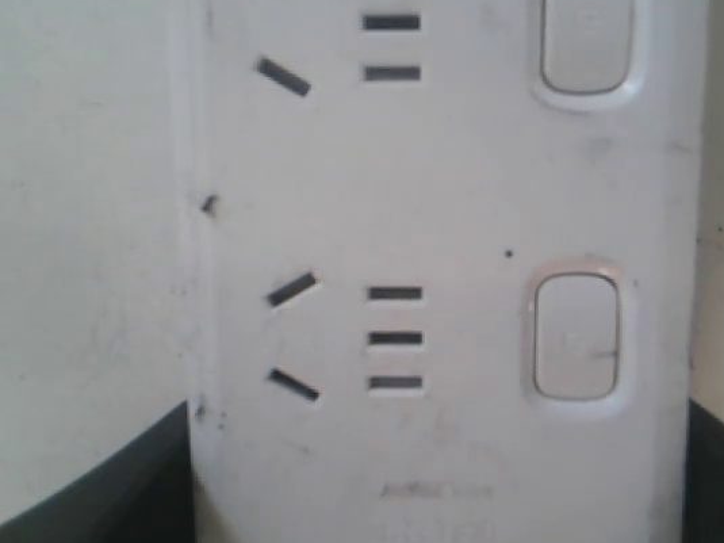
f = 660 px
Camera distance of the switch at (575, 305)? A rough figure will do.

Around 0.08 meters

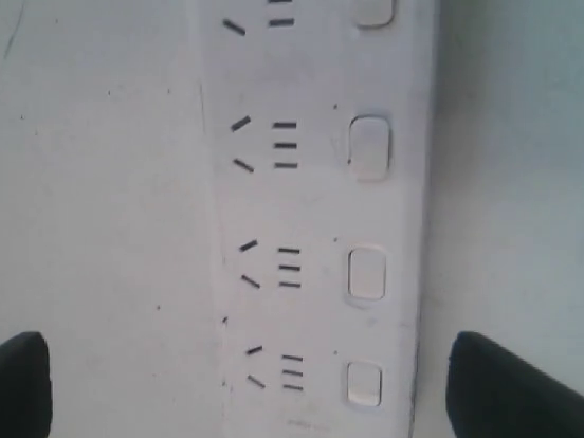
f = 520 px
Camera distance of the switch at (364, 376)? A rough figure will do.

Around 0.17 meters

